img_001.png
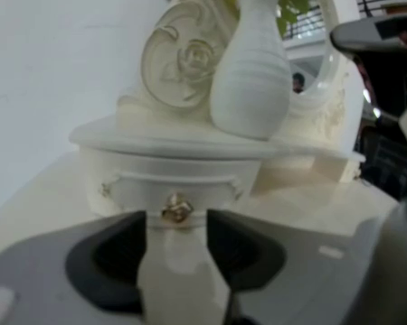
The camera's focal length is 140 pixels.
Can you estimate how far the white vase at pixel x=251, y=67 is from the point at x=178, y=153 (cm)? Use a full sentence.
The vector from the point at x=178, y=153 to the white vase at pixel x=251, y=67 has a length of 10.8 cm.

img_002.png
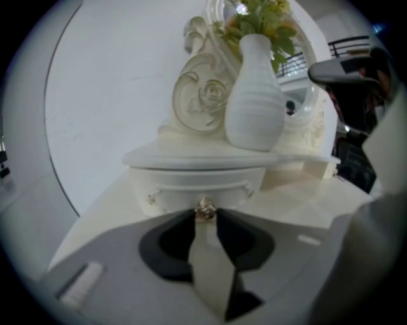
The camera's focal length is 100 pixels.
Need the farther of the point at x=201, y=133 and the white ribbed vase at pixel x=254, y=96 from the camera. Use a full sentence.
When the point at x=201, y=133 and the white ribbed vase at pixel x=254, y=96 are compared by camera distance, the farther is the point at x=201, y=133.

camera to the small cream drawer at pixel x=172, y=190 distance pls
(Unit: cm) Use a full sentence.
The photo places the small cream drawer at pixel x=172, y=190 at a depth of 10.4 cm.

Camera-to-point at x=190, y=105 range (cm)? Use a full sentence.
The estimated depth of the point at x=190, y=105 from the camera is 18.1 cm.

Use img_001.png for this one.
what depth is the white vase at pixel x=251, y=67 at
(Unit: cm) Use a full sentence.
The white vase at pixel x=251, y=67 is at a depth of 11.5 cm.

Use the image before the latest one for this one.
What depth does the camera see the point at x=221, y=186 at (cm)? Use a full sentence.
The camera is separated from the point at x=221, y=186 by 12.9 cm.

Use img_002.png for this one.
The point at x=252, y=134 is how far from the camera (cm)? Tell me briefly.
The point at x=252, y=134 sits 12.1 cm from the camera.

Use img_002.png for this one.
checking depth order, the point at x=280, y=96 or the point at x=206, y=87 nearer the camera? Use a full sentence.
Depth-wise, of the point at x=280, y=96 and the point at x=206, y=87, the nearer is the point at x=280, y=96.

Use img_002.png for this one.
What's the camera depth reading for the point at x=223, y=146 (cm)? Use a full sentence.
Measured from the camera, the point at x=223, y=146 is 14.9 cm away.

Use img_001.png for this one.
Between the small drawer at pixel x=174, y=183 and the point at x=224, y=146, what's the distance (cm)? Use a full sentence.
The actual distance between the small drawer at pixel x=174, y=183 and the point at x=224, y=146 is close to 5.3 cm.

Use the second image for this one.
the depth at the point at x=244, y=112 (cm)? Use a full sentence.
The distance between the lens and the point at x=244, y=112 is 11.3 cm.

